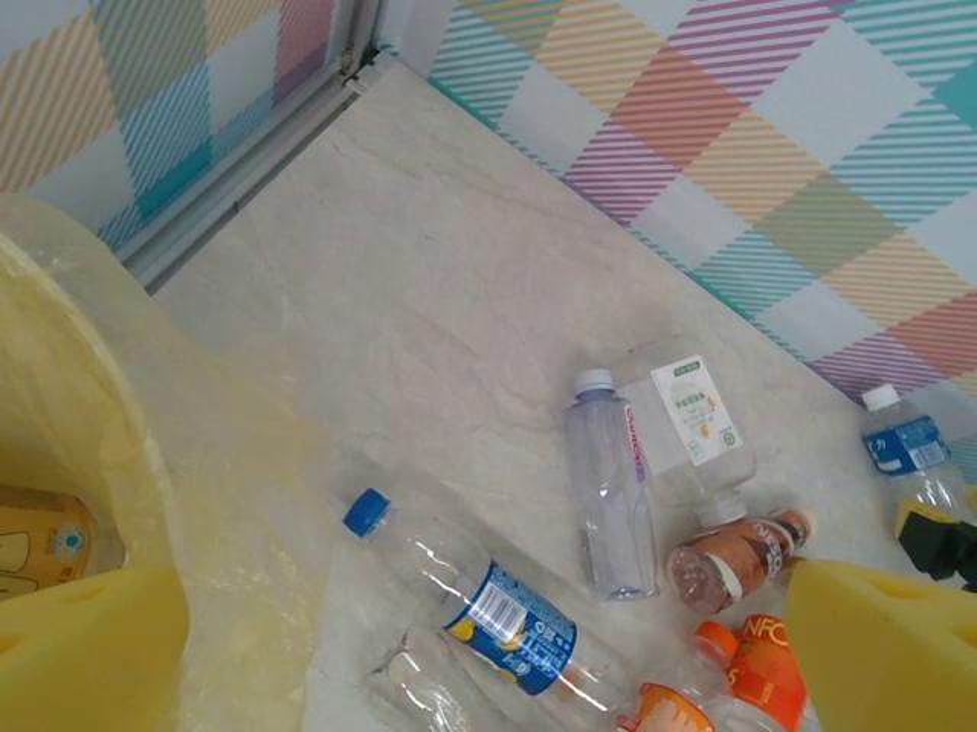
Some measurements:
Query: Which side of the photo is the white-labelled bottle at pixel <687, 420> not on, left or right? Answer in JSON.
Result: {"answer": "left"}
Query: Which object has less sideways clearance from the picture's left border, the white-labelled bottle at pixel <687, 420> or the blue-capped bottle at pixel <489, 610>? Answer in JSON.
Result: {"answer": "the blue-capped bottle"}
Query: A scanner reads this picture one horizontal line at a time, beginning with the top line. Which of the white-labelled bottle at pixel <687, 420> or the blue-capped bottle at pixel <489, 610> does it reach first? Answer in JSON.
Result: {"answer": "the white-labelled bottle"}
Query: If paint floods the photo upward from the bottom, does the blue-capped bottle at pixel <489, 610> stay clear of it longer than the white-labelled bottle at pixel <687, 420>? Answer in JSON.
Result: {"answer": "no"}
